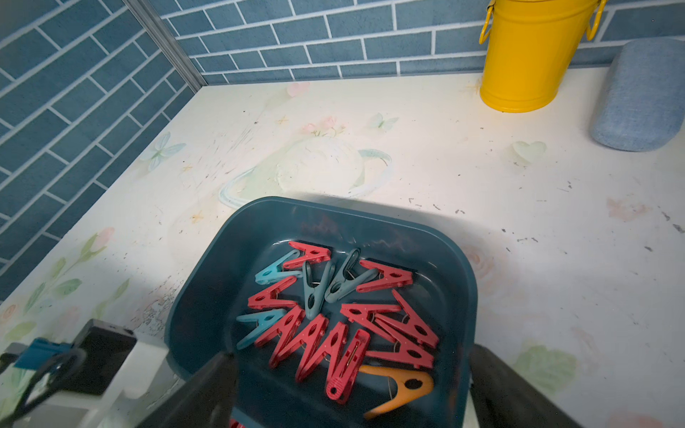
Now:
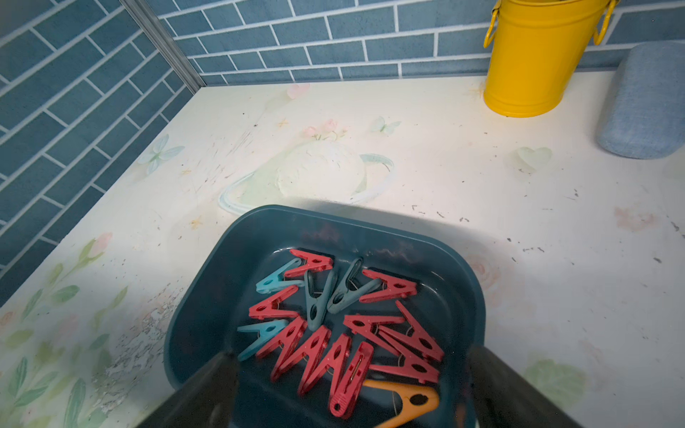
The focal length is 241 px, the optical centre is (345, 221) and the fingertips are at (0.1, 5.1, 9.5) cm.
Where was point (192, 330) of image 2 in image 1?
[192, 321]
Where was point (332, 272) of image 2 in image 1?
[330, 263]
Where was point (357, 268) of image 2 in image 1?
[355, 258]
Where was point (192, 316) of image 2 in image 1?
[191, 306]
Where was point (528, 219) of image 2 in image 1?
[523, 210]
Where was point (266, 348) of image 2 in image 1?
[265, 336]
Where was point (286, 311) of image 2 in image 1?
[284, 300]
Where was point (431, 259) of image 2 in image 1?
[427, 249]
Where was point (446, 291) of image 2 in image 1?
[441, 281]
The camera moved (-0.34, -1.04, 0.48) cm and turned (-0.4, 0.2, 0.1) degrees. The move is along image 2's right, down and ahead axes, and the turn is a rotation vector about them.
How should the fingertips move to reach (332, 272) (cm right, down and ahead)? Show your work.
In image 1: (330, 263)
Lens distortion: small, but non-square pixels can throw off triangulation
Estimated depth ≈ 25.9 cm
Right of the camera ≈ -1.4 cm
Down from the camera ≈ 5.1 cm
Offset = (right, down, depth) - fingertips = (-1.4, 5.1, 25.9) - (0.1, 5.1, 9.5) = (-1.5, 0.0, 16.4) cm
Between the fingers? no
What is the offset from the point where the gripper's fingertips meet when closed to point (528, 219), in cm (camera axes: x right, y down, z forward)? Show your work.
In image 1: (523, 210)
Lens distortion: small, but non-square pixels can throw off triangulation
Estimated depth ≈ 24.9 cm
Right of the camera = (x - centre x) × depth / focal length = (528 - 345) × 24.9 / 241 = 18.9 cm
Down from the camera = (y - centre y) × depth / focal length = (219 - 221) × 24.9 / 241 = -0.2 cm
Offset = (right, down, depth) - fingertips = (18.9, -0.2, 24.9) - (0.1, 5.1, 9.5) = (18.8, -5.3, 15.4) cm
Between the fingers? no
